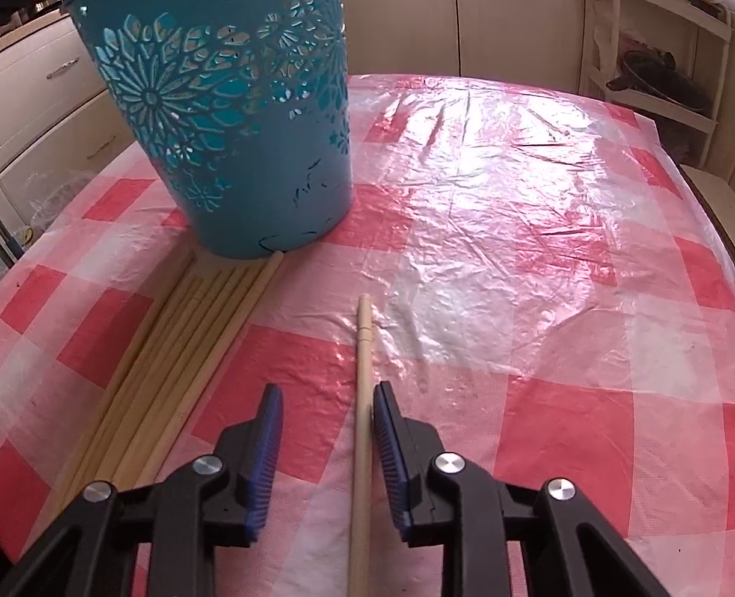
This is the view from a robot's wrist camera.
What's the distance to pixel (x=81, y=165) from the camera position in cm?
Approx. 89 cm.
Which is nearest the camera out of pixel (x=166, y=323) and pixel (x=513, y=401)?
Pixel (x=513, y=401).
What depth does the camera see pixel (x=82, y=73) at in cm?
Approx. 77 cm.
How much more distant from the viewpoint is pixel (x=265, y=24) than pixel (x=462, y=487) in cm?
Approx. 3 cm.
